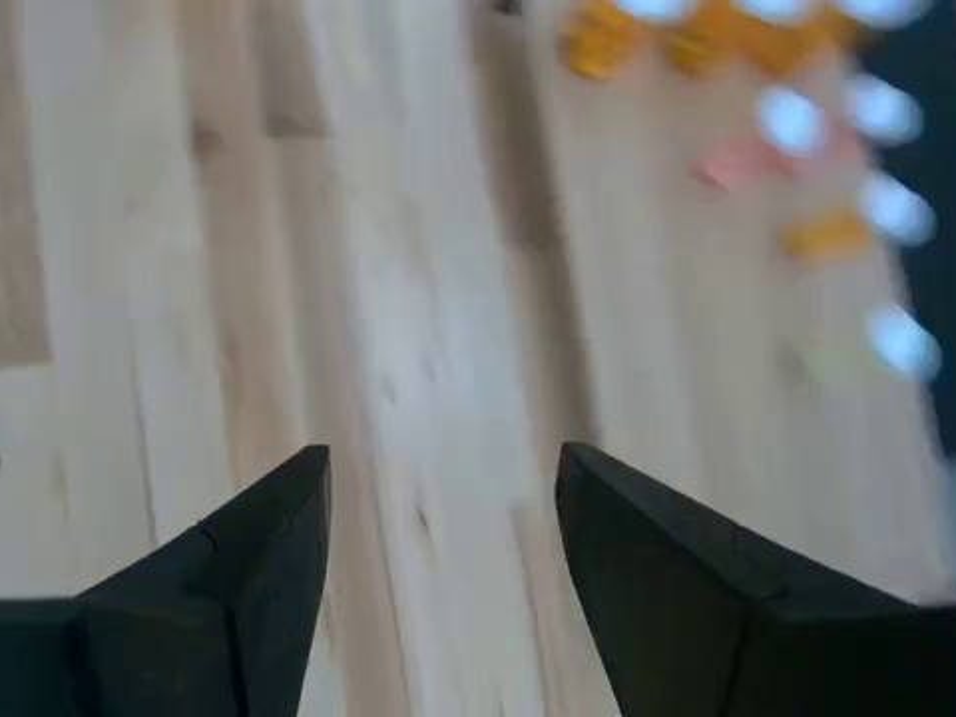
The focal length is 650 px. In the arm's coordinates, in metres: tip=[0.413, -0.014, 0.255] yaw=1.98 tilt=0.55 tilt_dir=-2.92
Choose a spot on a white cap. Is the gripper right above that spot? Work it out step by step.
White cap: pixel (899, 212)
Where the gripper would land: (355, 475)
Gap right in the picture: about 0.256 m
Gap up in the picture: about 0.126 m
Picture right, in the arm's axes = (cos(yaw), sin(yaw)) = (cos(1.98), sin(1.98)) = (-0.398, 0.917)
Picture up, in the arm's axes = (-sin(yaw), cos(yaw)) = (-0.917, -0.398)
Move = gap right * picture right + gap up * picture up = 0.256 * (-0.398, 0.917) + 0.126 * (-0.917, -0.398) = (-0.217, 0.185) m
Target = tip + move = (0.413, -0.014) + (-0.217, 0.185) = (0.196, 0.171) m
Length of the move = sqrt((-0.217)^2 + 0.185^2) = 0.285 m
Lined up (within 0.02 m)? 0.285 >= 0.02, so no
